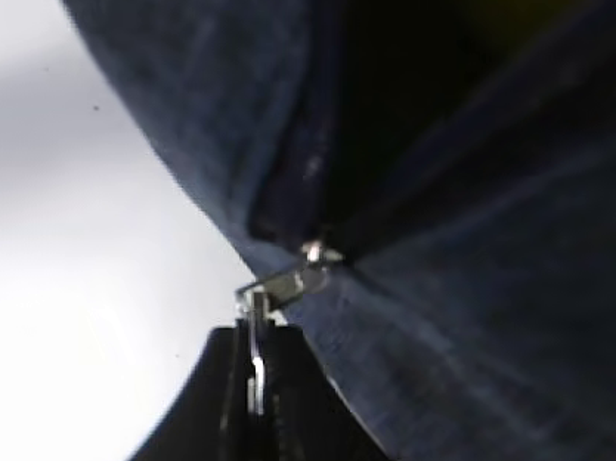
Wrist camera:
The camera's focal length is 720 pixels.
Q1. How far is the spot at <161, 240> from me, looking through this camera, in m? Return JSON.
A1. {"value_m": 0.200}

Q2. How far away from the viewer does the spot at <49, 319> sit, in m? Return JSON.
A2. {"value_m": 0.193}

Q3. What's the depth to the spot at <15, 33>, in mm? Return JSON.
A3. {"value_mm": 233}

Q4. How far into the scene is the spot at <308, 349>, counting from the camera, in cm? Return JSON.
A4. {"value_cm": 10.7}

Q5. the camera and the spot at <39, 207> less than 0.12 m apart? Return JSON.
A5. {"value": false}

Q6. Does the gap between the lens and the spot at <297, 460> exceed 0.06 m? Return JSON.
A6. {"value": true}

